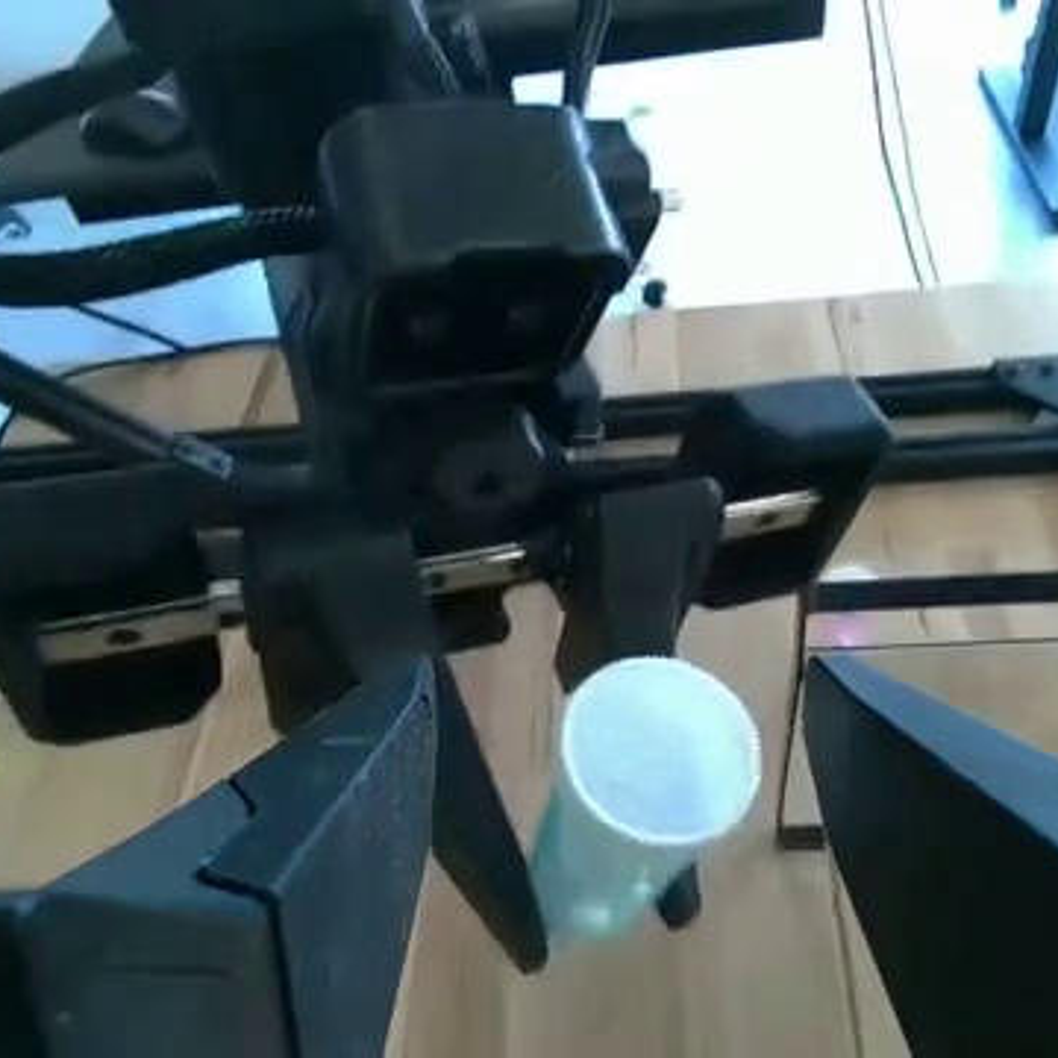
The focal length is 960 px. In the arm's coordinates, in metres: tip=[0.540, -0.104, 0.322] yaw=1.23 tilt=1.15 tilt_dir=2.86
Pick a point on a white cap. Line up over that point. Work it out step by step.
White cap: pixel (659, 739)
Going straight down, the gripper lands at: (648, 800)
Gap right in the image: about 0.002 m
Gap up in the image: about 0.009 m
Image right, in the arm's axes = (cos(yaw), sin(yaw)) = (cos(1.23), sin(1.23)) = (0.334, 0.942)
Image up, in the arm's axes = (-sin(yaw), cos(yaw)) = (-0.942, 0.334)
Move = gap right * image right + gap up * image up = 0.002 * (0.334, 0.942) + 0.009 * (-0.942, 0.334) = (-0.008, 0.005) m
Target = tip + move = (0.540, -0.104) + (-0.008, 0.005) = (0.532, -0.099) m
Length of the move = sqrt((-0.008)^2 + 0.005^2) = 0.009 m
Lined up already (within 0.02 m)? 0.009 < 0.02, so yes
